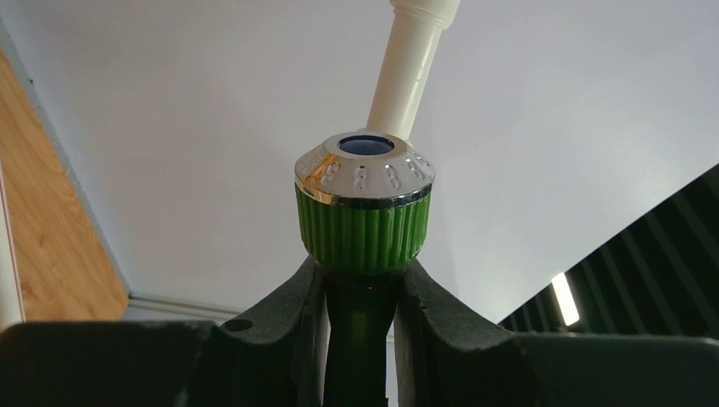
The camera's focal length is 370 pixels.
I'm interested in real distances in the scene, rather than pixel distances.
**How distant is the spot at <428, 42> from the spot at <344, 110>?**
About 29.9 cm

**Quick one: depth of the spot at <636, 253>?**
About 100.7 cm

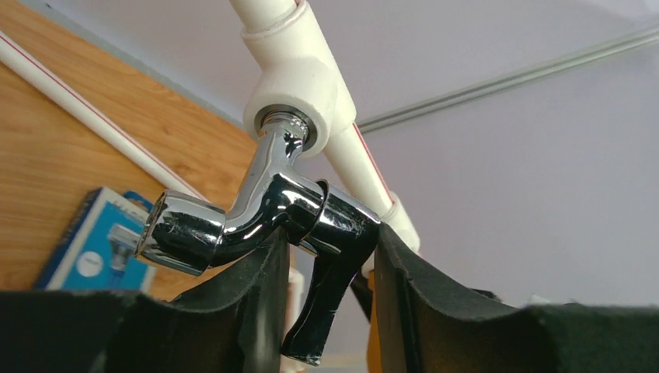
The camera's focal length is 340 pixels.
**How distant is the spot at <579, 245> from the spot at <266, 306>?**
About 82.3 cm

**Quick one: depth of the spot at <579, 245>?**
About 70.3 cm

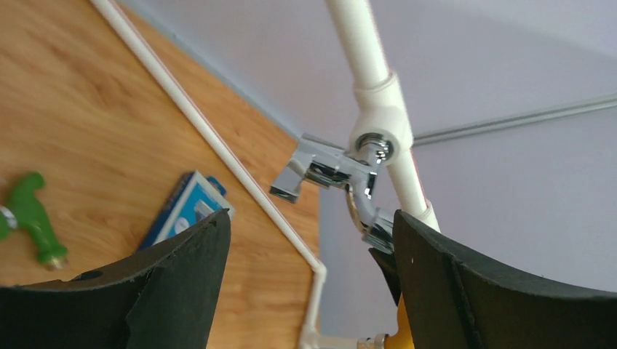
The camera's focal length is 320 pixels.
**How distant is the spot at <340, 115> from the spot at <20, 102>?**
About 65.2 cm

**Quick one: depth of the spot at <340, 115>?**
About 85.6 cm

